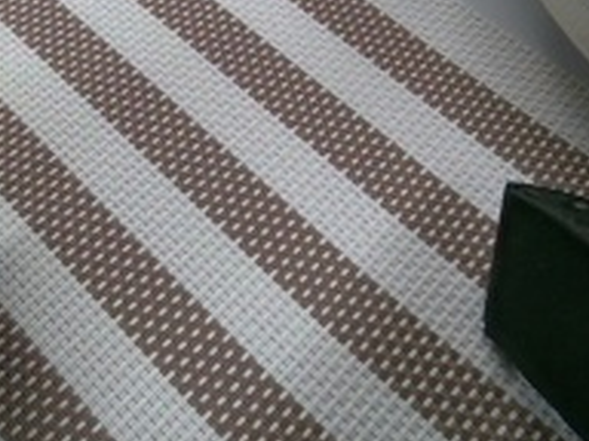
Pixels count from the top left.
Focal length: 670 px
Is pixel x=397, y=53 farther from the camera than pixel x=185, y=359, or is it the other way around?
pixel x=397, y=53
Is the striped mat at pixel x=197, y=166 nearer than 0.09 metres to the camera or not?
no
Is pixel x=332, y=408 less than 0.07 metres from the camera?
no
